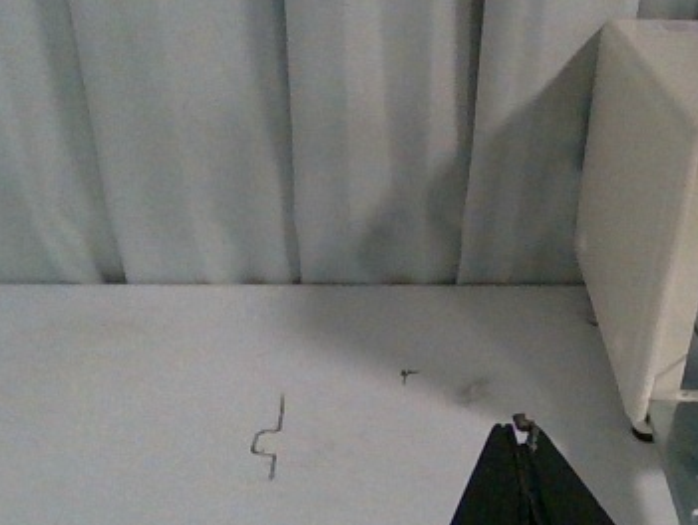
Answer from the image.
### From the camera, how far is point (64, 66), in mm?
532 mm

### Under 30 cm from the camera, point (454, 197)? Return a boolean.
False

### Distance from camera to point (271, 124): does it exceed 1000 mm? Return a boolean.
False

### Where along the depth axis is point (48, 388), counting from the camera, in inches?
20.7 in

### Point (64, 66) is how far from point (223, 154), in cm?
11.3 cm

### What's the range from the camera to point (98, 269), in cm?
62.9 cm

